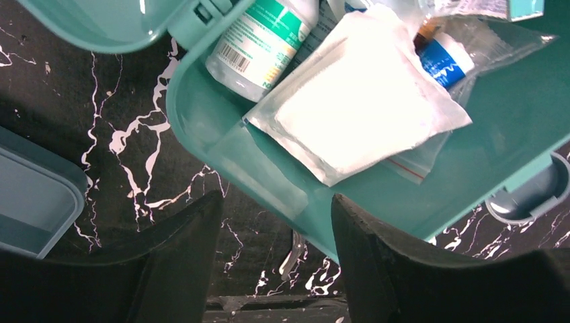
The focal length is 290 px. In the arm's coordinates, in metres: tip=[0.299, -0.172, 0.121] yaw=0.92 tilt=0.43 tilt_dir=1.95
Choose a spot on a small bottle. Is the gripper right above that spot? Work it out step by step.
Small bottle: pixel (262, 40)
Going straight down, the gripper lands at: (275, 198)
Gap right in the image ≈ 0.005 m, ignoring height (the point only appears left of the landing spot because of the viewpoint)
Gap up in the image ≈ 0.071 m
Image right, in the arm's axes = (cos(yaw), sin(yaw)) = (cos(0.92), sin(0.92)) = (0.606, 0.796)
Image up, in the arm's axes = (-sin(yaw), cos(yaw)) = (-0.796, 0.606)
Move = gap right · image right + gap up · image up = 0.005 · (0.606, 0.796) + 0.071 · (-0.796, 0.606) = (-0.053, 0.047) m
Target = tip + move = (0.299, -0.172) + (-0.053, 0.047) = (0.246, -0.125) m
Distance to move = √((-0.053)² + 0.047²) = 0.071 m
Lined up (within 0.02 m)? 0.071 ≥ 0.02, so no
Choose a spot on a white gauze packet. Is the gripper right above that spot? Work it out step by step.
White gauze packet: pixel (359, 105)
Going straight down, the gripper lands at: (275, 198)
Gap right in the image ≈ 0.057 m
Gap up in the image ≈ 0.036 m
Image right, in the arm's axes = (cos(yaw), sin(yaw)) = (cos(0.92), sin(0.92)) = (0.606, 0.796)
Image up, in the arm's axes = (-sin(yaw), cos(yaw)) = (-0.796, 0.606)
Move = gap right · image right + gap up · image up = 0.057 · (0.606, 0.796) + 0.036 · (-0.796, 0.606) = (0.006, 0.067) m
Target = tip + move = (0.299, -0.172) + (0.006, 0.067) = (0.305, -0.105) m
Distance to move = √(0.006² + 0.067²) = 0.067 m
Lined up (within 0.02 m)? 0.067 ≥ 0.02, so no
